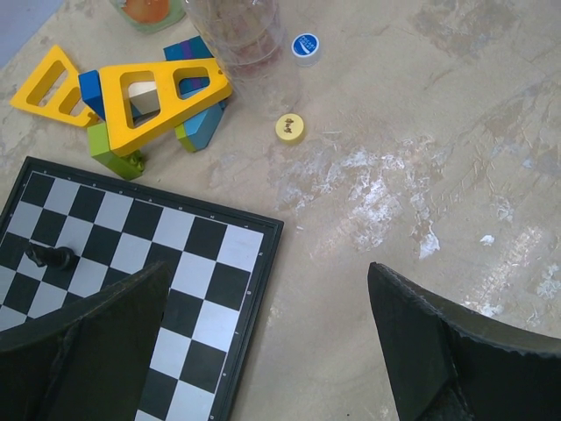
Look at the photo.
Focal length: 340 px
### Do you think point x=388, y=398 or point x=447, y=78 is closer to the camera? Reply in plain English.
Point x=388, y=398 is nearer.

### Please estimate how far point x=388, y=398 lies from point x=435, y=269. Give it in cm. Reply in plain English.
11 centimetres

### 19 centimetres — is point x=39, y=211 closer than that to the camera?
no

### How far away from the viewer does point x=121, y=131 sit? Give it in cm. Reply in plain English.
About 32 centimetres.

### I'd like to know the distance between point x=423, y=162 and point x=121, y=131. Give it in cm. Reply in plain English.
It comes to 28 centimetres.

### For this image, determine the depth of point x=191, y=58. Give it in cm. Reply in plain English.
Estimated at 35 centimetres.

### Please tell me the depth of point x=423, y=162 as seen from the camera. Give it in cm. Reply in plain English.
I'd say 31 centimetres.

